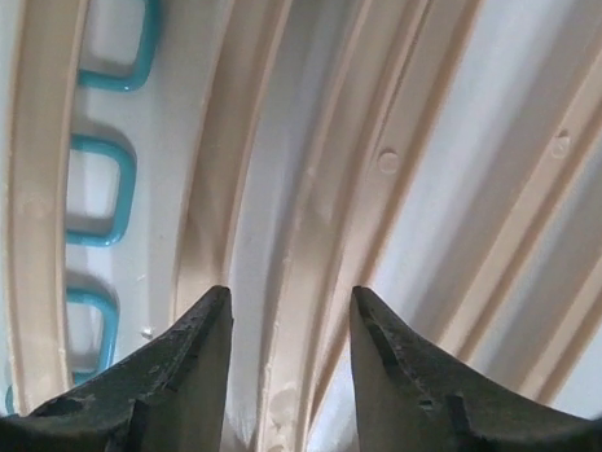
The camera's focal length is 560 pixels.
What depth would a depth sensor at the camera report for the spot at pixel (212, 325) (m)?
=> approximately 0.113 metres
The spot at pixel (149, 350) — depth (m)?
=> approximately 0.098 metres
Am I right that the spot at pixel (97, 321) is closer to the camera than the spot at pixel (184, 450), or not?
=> no
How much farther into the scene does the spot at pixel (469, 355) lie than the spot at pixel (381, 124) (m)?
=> approximately 0.027 metres
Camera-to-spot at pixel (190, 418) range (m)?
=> approximately 0.086 metres
